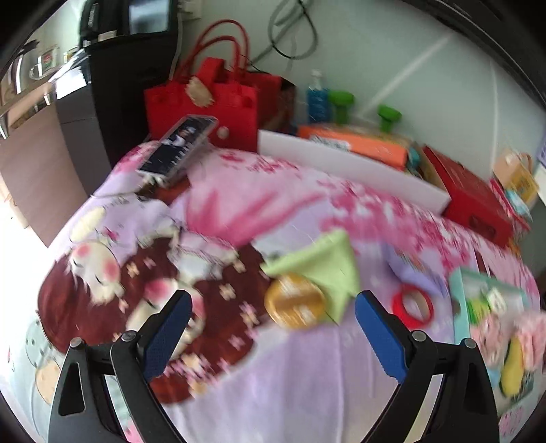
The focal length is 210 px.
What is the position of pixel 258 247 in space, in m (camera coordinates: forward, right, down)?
(0.231, -0.015, 0.014)

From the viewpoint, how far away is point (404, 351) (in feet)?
0.19

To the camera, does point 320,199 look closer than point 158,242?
No

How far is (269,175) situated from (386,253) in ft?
0.68

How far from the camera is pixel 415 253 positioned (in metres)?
0.25

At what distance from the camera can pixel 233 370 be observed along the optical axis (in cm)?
14.6

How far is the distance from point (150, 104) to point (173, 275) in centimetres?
41.4

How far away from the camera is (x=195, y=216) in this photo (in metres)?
0.25

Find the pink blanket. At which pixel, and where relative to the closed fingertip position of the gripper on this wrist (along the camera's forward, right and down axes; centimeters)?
[307, 375], offset (1.7, 3.0, 8.4)

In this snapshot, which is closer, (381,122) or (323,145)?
(323,145)

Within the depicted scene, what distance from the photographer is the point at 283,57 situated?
451 millimetres

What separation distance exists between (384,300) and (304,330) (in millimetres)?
100

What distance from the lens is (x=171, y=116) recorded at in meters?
0.38

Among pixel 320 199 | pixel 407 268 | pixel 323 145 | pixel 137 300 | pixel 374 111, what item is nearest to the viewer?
pixel 137 300

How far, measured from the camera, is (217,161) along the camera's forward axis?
13.19 inches

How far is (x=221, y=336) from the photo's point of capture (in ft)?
0.54

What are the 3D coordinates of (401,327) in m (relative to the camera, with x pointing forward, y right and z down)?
(0.071, 0.055, 0.040)

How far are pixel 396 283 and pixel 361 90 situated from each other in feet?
1.82
